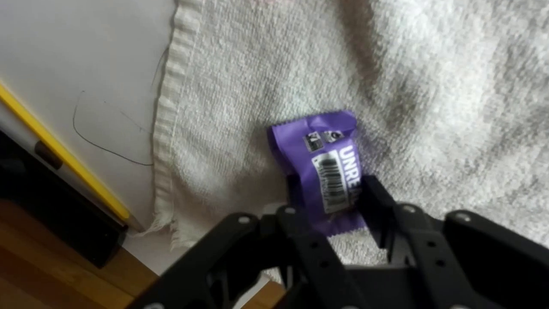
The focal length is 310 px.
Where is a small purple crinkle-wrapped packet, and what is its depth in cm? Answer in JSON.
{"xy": [313, 148], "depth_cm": 15.2}
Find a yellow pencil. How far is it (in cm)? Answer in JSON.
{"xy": [48, 140], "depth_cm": 22.7}
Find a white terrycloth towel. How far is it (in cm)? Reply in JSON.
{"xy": [431, 65], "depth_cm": 14.4}
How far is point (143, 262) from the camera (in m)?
0.253
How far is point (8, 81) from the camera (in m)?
0.226
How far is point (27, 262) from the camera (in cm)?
26.0
